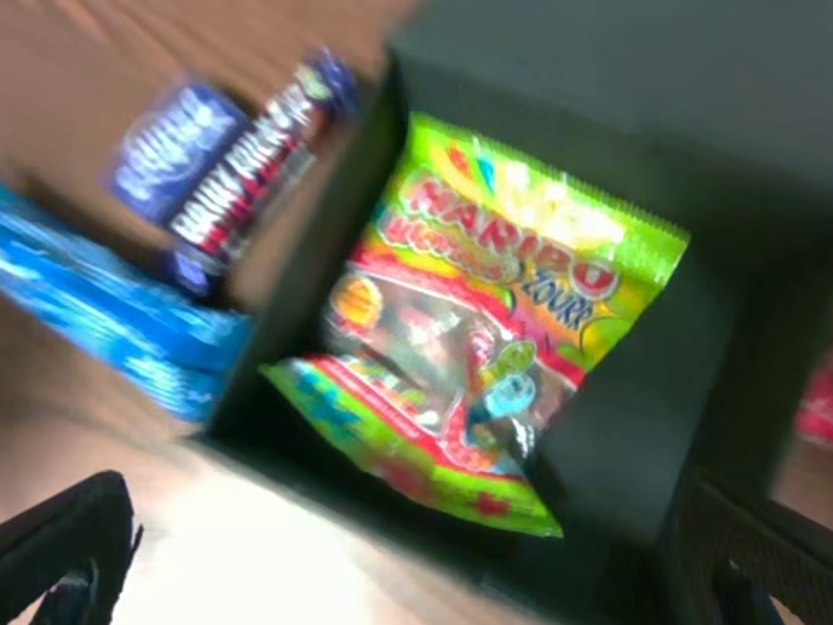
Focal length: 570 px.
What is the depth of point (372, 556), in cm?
27.5
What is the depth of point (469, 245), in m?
0.274
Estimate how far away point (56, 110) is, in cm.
34.3
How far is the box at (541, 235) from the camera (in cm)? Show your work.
True size ≈ 20.0 cm
Endpoints: (351, 145), (812, 364)
Size in the image = √((812 - 351)² + (364 - 145)²) = 510 px
Distance = focal length · true size / size in the image = 570 · 20.0 / 510 = 22.4 cm
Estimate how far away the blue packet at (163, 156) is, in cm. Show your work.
True size ≈ 7.7 cm
Endpoints: (127, 202), (216, 92)
Size in the image = √((216 - 127)² + (202 - 92)²) = 141 px
Distance = focal length · true size / size in the image = 570 · 7.7 / 141 = 31.1 cm
